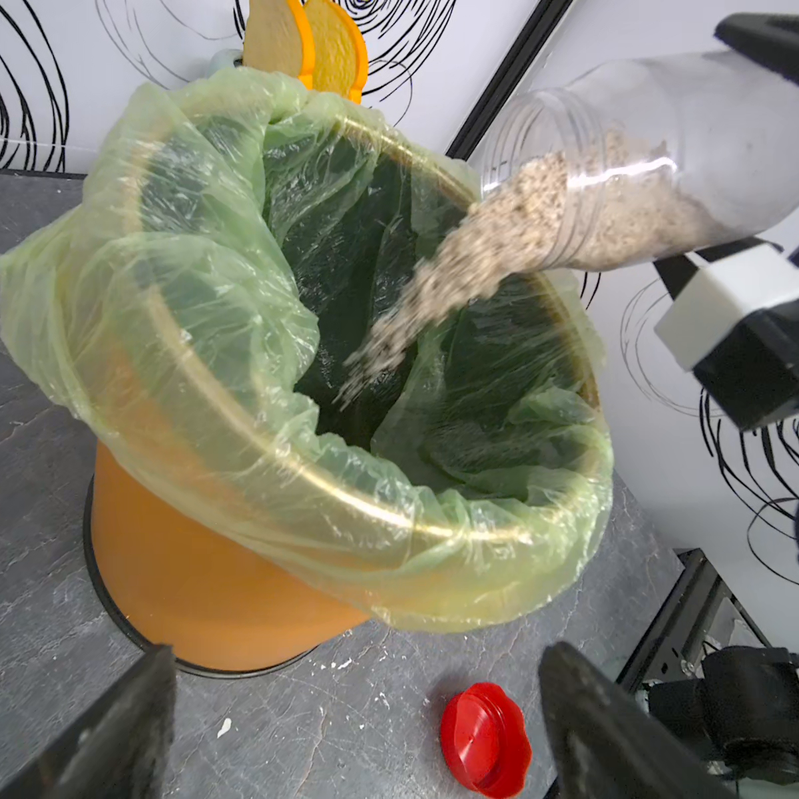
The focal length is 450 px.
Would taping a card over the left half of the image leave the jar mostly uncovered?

yes

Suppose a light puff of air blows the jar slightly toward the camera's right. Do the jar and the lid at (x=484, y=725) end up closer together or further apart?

further apart

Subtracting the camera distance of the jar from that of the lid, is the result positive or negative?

positive

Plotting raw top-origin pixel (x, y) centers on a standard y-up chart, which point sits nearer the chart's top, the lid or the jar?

the lid

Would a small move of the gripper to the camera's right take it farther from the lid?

no

